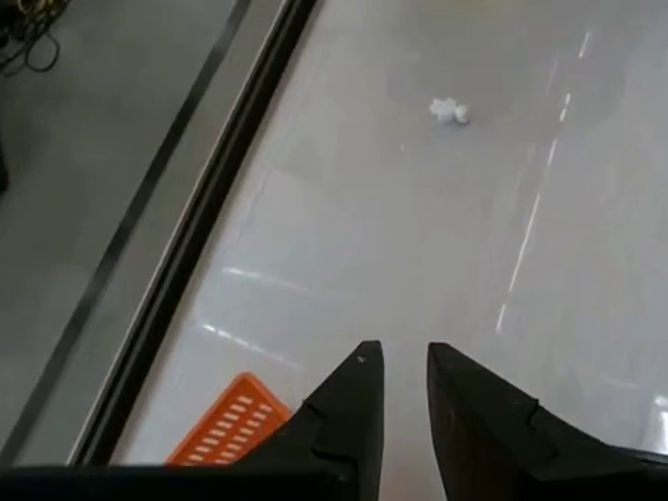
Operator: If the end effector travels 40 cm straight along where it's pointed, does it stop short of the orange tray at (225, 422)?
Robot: No
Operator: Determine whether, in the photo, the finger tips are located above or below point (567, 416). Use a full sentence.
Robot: The finger tips appear above point (567, 416) in the photo.
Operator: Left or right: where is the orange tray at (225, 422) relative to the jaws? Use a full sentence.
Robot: With the gripper as reference, the orange tray at (225, 422) sits to the left.
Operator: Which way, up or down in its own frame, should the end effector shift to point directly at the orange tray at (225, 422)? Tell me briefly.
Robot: It's down in the gripper's frame.
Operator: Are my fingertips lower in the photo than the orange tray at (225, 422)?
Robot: No.
